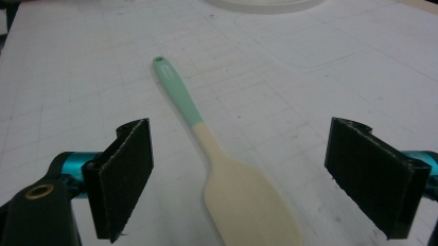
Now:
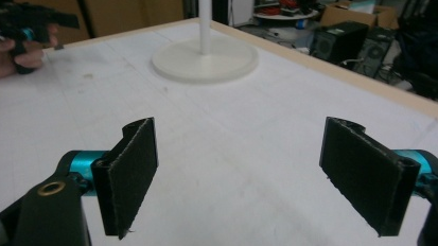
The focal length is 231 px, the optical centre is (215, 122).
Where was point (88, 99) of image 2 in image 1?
[126, 21]
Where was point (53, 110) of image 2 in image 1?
[90, 29]
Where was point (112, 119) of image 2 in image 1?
[150, 41]
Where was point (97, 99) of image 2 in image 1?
[135, 21]
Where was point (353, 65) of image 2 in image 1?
out of view
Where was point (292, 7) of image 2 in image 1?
out of view
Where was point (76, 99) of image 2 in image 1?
[115, 20]
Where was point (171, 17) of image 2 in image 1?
out of view
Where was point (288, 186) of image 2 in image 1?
hidden
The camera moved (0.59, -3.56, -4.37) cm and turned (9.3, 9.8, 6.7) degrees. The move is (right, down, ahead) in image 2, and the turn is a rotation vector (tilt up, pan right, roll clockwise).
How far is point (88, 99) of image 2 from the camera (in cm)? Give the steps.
Same point in image 1: (126, 21)
Lens distortion: small
Without the rotation = (126, 21) rotated by (-9.3, -9.8, -6.7) degrees = (74, 70)
Disparity in y = 70 − 99 = -29 px
Pixels from centre = 70 − 122 = -52 px
Depth = (focal length × move down − pixels from centre × move ahead) / disparity = (231 × (-3.56) − (-52) × (-4.37)) / (-29) = (-822.36 − 227.24) / (-29) = -1049.6 / (-29) = 36.2 cm
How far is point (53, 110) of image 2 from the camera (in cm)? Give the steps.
Same point in image 1: (90, 29)
Lens distortion: small
Without the rotation = (90, 29) rotated by (-9.3, -9.8, -6.7) degrees = (32, 80)
Disparity in y = 80 − 110 = -30 px
Pixels from centre = 80 − 122 = -42 px
Depth = (focal length × move down − pixels from centre × move ahead) / disparity = (231 × (-3.56) − (-42) × (-4.37)) / (-30) = (-822.36 − 183.54) / (-30) = -1005.9 / (-30) = 33.5 cm
